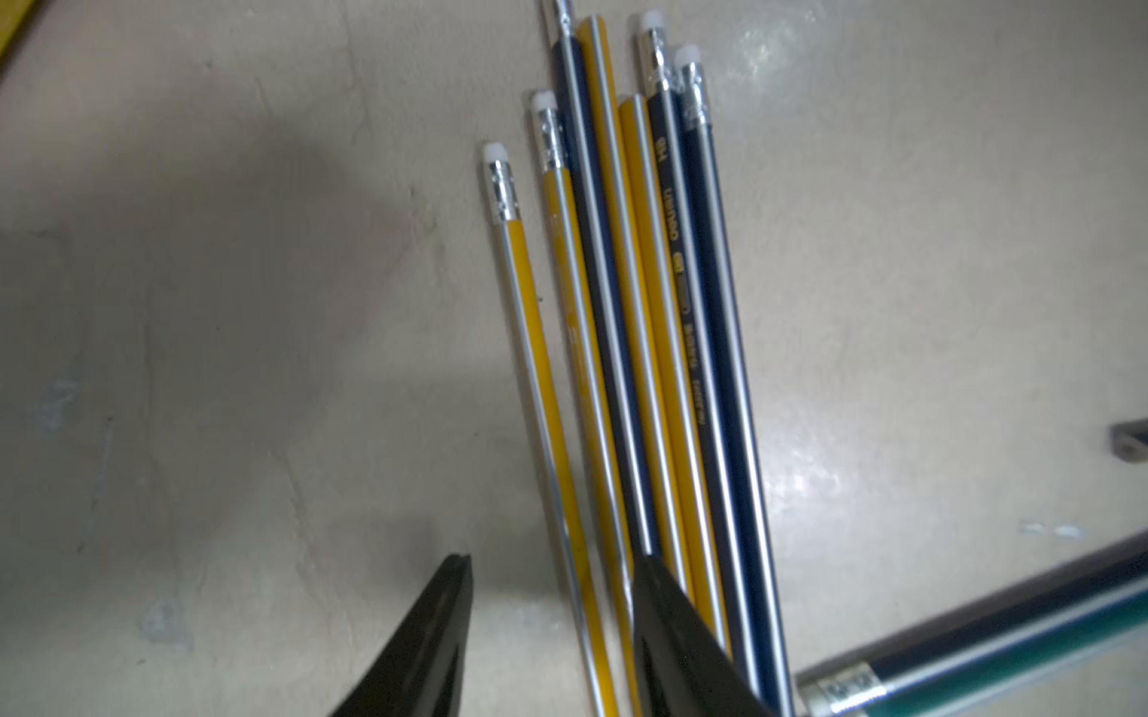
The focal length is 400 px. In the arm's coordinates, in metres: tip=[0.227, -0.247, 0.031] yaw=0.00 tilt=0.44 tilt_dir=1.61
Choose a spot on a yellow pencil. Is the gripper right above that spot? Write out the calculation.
Yellow pencil: pixel (500, 180)
Spot straight below the gripper: (559, 551)
Gap right in the image ≈ -0.014 m
Gap up in the image ≈ 0.089 m
Image right, in the arm's axes = (cos(yaw), sin(yaw)) = (cos(0.00), sin(0.00)) = (1.000, 0.000)
Image up, in the arm's axes = (-sin(yaw), cos(yaw)) = (0.000, 1.000)
Move = gap right * image right + gap up * image up = -0.014 * (1.000, 0.000) + 0.089 * (0.000, 1.000) = (-0.014, 0.089) m
Target = tip + move = (0.227, -0.247) + (-0.014, 0.089) = (0.213, -0.158) m
Distance to move = sqrt((-0.014)^2 + 0.089^2) = 0.090 m
Lined up (within 0.02 m)? 0.090 >= 0.02, so no
